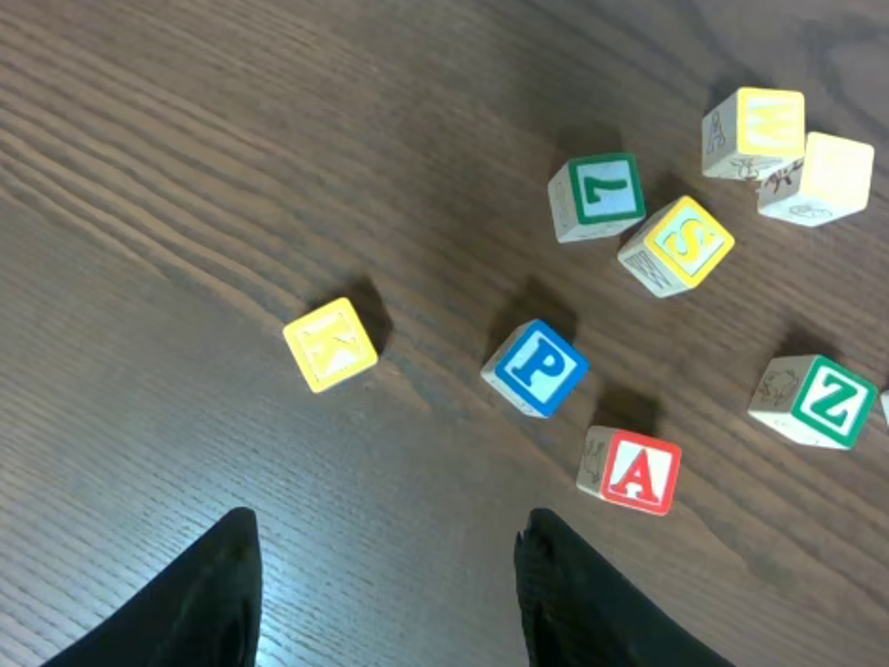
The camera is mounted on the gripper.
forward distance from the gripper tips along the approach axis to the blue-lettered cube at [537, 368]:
5.8 inches
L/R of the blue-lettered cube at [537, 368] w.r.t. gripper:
right
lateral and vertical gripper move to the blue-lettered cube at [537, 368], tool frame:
2.5 inches to the right, 2.1 inches down
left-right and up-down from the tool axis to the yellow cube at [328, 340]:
0.9 inches to the left, 1.6 inches down
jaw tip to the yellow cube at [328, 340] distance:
6.2 inches
